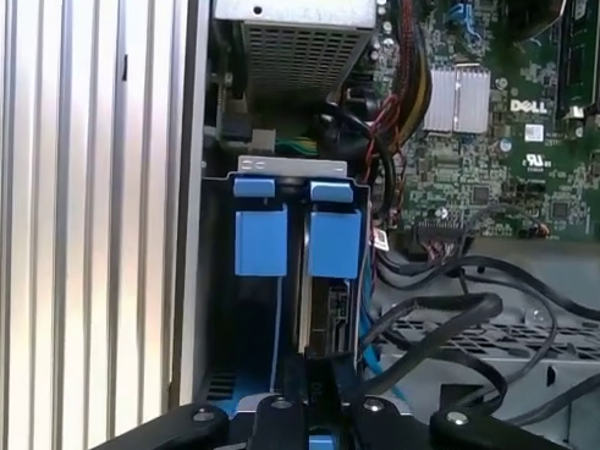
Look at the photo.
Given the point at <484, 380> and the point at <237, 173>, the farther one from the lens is the point at <484, 380>.
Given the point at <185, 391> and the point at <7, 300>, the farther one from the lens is the point at <7, 300>.
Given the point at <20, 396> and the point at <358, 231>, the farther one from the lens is the point at <20, 396>.
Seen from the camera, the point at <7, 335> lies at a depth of 13.1 in.
